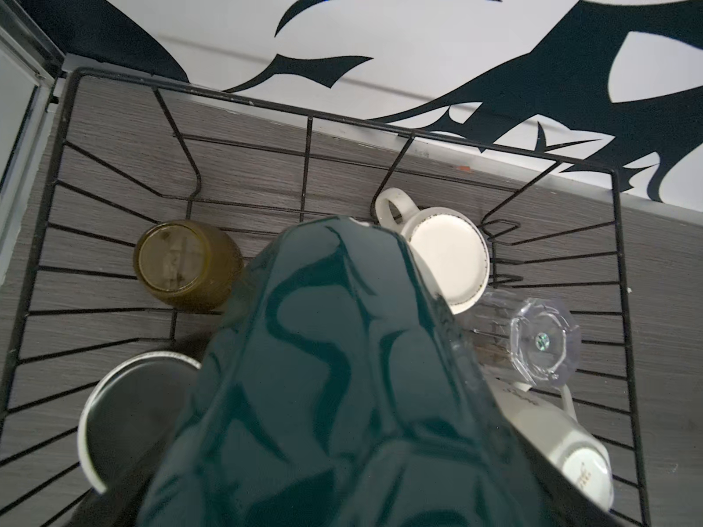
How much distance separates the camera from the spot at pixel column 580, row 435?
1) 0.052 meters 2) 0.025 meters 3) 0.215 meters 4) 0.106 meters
3
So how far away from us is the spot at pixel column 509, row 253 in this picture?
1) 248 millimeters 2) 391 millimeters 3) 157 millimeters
2
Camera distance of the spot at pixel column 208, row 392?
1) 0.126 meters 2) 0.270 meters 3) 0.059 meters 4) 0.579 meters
3
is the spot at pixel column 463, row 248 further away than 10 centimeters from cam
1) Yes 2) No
1
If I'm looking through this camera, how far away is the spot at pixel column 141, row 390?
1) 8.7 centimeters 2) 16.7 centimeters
2
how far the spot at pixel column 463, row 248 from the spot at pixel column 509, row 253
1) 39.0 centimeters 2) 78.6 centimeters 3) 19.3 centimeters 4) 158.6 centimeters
3
